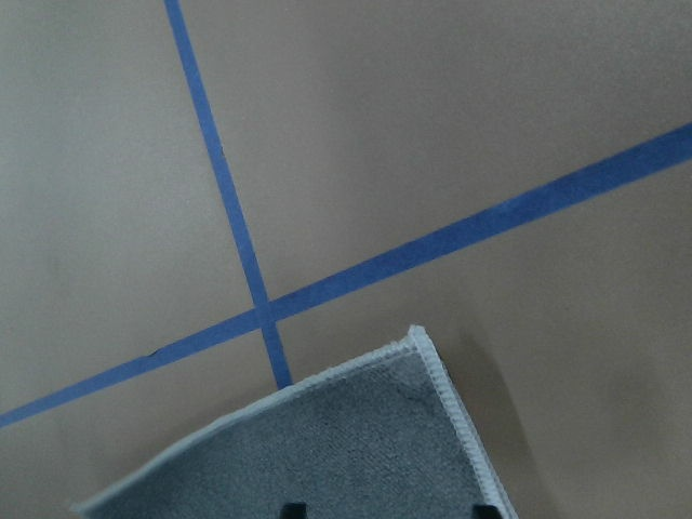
### Along the viewing direction, how far away is pixel <587, 116>? Report lengths in cm.
~16.2 centimeters

### What distance is there between pixel <296, 44> and the towel at <346, 455>? Report lengths in cm.
~18.4 centimeters

### camera to the towel at <346, 455> distance pls
Report lengths in cm.
~21.6 centimeters

### Which is closer: pixel <514, 52>, pixel <133, 53>?
Pixel <514, 52>

### Tell me the distance between the camera and pixel <624, 148>. Report lengths in cm.
~15.7 centimeters

### Quick sanity check: pixel <275, 373> more than 40 centimeters out from the camera? True or false?
False

### What's the depth of pixel <296, 44> in this frame? Report lengths in cm.
~22.6 centimeters

